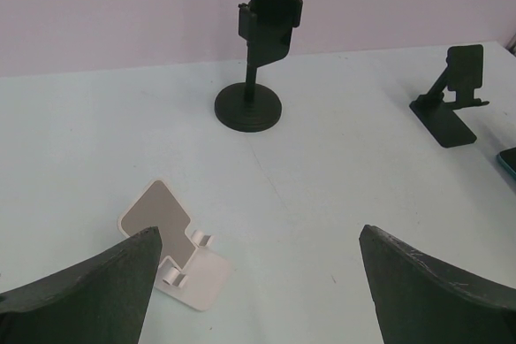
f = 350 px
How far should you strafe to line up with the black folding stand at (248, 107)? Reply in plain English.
Compared with the fingertips, the black folding stand at (248, 107) sits off to the side by 0.023 metres to the left.
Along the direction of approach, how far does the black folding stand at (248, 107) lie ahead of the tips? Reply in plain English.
Depth-wise, along the approach, the black folding stand at (248, 107) lies in front of the fingers by 0.379 metres.
